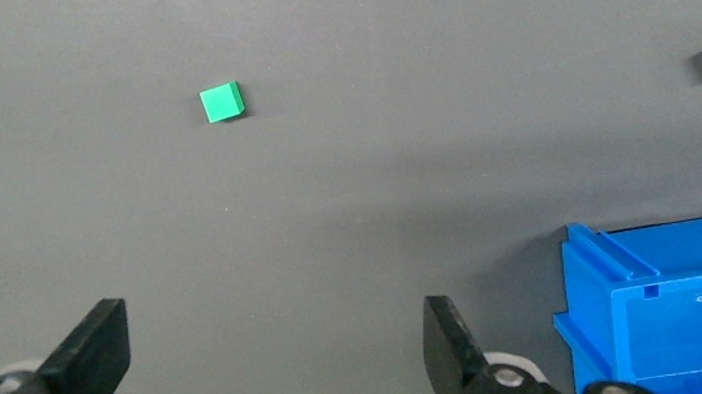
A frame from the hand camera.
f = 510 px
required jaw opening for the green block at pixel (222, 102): 43 mm
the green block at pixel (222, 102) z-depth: 568 mm
